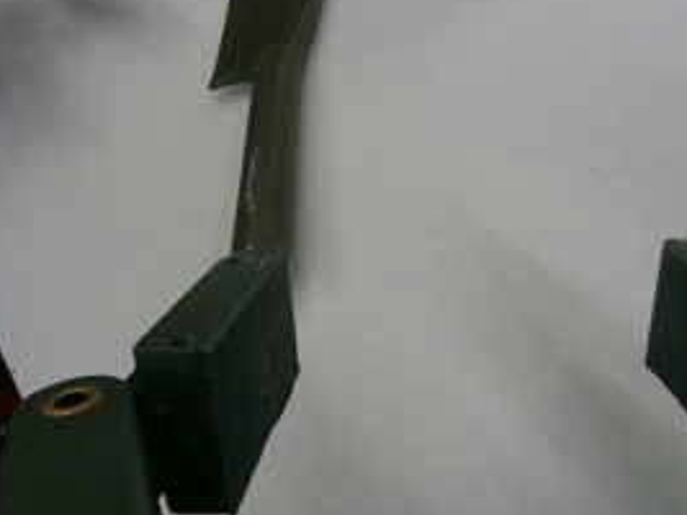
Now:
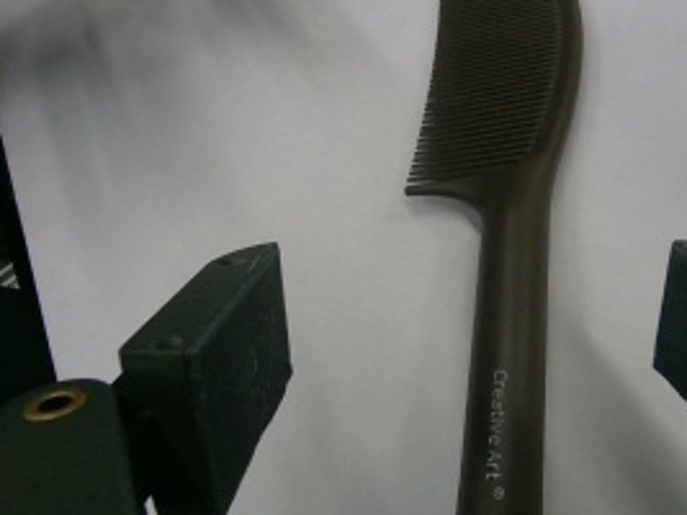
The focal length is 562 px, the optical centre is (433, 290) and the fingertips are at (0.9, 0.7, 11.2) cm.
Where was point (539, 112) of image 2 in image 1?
[291, 12]
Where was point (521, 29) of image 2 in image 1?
out of view
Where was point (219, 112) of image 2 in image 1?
[82, 83]
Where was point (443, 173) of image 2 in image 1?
[233, 67]
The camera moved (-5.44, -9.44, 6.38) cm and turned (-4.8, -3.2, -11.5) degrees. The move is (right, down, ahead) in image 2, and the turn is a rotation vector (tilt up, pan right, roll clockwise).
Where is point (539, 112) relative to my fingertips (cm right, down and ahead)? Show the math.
Same point in image 1: (291, 12)
Lens distortion: small
Without the rotation = (291, 12) rotated by (4.8, 3.2, 11.5) degrees = (383, -67)
Parallax in y = -67 − 112 = -179 px
Pixels from centre = -67 − 290 = -357 px
Depth = (focal length × move down − pixels from centre × move ahead) / parallax = (562 × (-9.44) − (-357) × 6.38) / (-179) = (-5305.28 − (-2277.66)) / (-179) = -3027.62 / (-179) = 16.9 cm
Right of the camera = (x − centre x) × depth / focal length = (539 − 433) × 16.9 / 562 = 3.2 cm
Down from the camera = (y − centre y) × depth / focal length = (112 − 290) × 16.9 / 562 = -5.4 cm
From the fingertips = (right, down, depth) − fingertips = (3.2, -5.4, 16.9) − (0.9, 0.7, 11.2) = (2.3, -6.1, 5.7) cm
Between the fingers? no
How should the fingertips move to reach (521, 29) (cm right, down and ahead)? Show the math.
Same point in image 1: out of view, so can't triangulate
Depth ≈ 19.0 cm
Right of the camera = (x − centre x) × depth / focal length = (521 − 433) × 19.0 / 562 = 3.0 cm
Down from the camera = (y − centre y) × depth / focal length = (29 − 290) × 19.0 / 562 = -8.8 cm
From the fingertips = (right, down, depth) − fingertips = (3.0, -8.8, 19.0) − (0.9, 0.7, 11.2) = (2.1, -9.5, 7.8) cm
Between the fingers? no
